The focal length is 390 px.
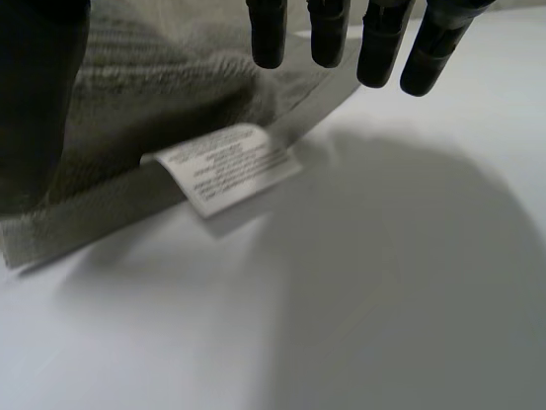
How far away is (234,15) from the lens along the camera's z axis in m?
0.662

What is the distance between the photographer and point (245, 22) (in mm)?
663

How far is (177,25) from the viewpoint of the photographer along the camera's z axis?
684 millimetres

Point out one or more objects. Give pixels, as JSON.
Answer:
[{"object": "white label", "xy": [227, 164]}]

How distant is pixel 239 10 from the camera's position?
0.658m
